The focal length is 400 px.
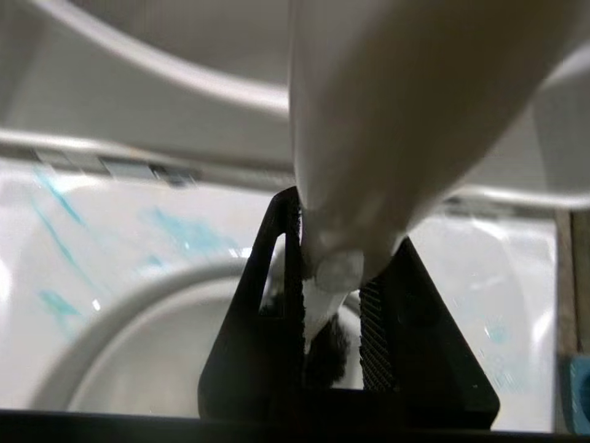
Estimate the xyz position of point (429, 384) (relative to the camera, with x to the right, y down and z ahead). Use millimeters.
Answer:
(24, 29, 69)

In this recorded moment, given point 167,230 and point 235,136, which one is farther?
point 167,230

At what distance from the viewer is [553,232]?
11.21 inches

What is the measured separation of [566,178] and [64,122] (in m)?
0.28

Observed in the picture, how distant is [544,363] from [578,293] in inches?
20.79

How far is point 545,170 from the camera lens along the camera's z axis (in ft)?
0.72

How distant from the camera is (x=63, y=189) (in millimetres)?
259

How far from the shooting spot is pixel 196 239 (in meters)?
0.26

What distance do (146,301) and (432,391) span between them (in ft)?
0.81

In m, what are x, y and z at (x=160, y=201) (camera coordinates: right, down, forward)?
(-0.090, -0.013, 0.262)

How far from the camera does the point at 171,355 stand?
0.35 metres

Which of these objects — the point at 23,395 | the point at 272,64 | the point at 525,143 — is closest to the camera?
the point at 272,64

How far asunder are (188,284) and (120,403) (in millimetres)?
129

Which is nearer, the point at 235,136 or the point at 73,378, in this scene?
the point at 235,136

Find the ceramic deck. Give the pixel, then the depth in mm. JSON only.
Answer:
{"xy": [60, 203], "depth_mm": 257}

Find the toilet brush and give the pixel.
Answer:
(334,288)

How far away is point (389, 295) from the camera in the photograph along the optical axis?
88mm

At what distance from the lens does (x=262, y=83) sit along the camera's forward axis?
16.8 cm

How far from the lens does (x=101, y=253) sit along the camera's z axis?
25.2cm
